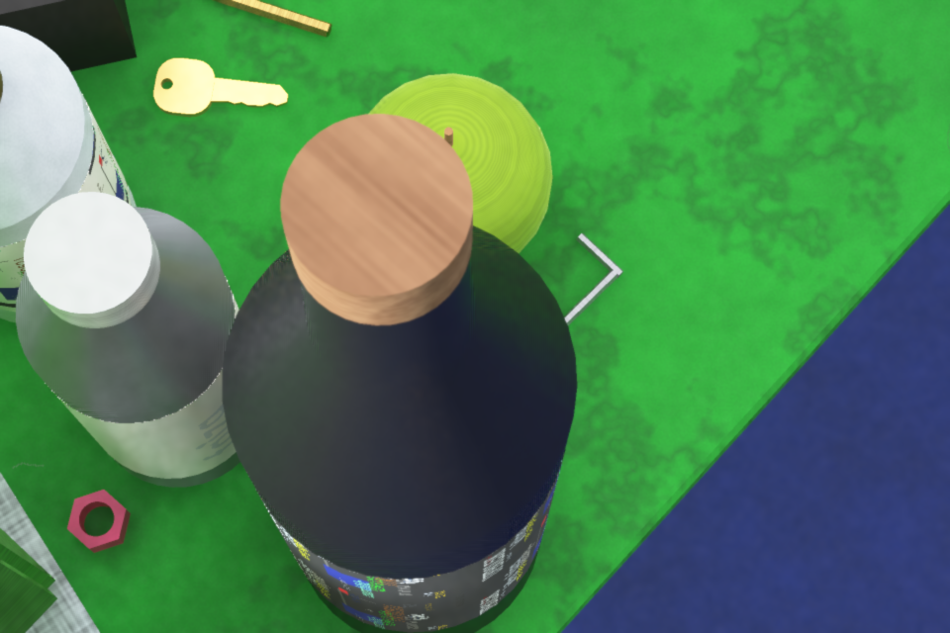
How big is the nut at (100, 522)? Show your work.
Physical span ≈ 2.0 cm
Endpoints: (74, 499), (122, 542)
Span in pixels = √((122 - 74)² + (542 - 499)²) = 64 px
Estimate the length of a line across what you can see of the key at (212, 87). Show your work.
Physical span ≈ 4.1 cm
Endpoints: (154, 87), (281, 87)
Span in pixels = 281 - 154 = 127 px
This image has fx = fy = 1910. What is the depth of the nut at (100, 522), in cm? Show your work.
Distance = focal length × physical span / span in pixels = 1910 × 2.0 / 64 = 59.7 cm
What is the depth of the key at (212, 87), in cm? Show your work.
Distance = focal length × physical span / span in pixels = 1910 × 4.1 / 127 = 61.7 cm
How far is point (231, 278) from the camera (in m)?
0.608
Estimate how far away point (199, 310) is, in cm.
48.2
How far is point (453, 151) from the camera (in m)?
0.300
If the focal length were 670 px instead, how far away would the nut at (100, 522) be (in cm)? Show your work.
Distance = focal length × physical span / span in pixels = 670 × 2.0 / 64 = 20.9 cm
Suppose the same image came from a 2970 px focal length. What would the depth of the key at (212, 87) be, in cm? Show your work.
Distance = focal length × physical span / span in pixels = 2970 × 4.1 / 127 = 95.9 cm
